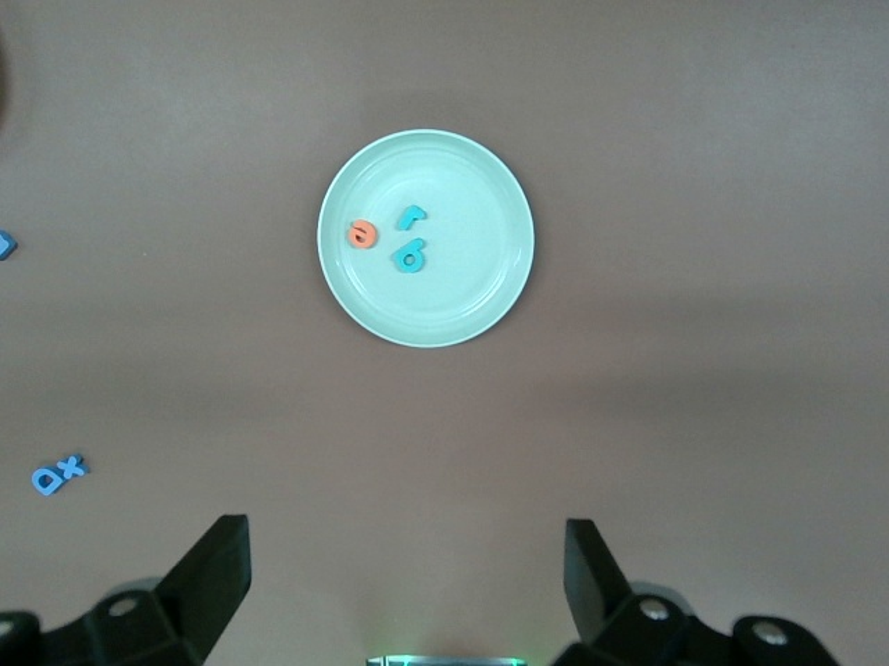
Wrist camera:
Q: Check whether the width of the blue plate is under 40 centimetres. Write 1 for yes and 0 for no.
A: 1
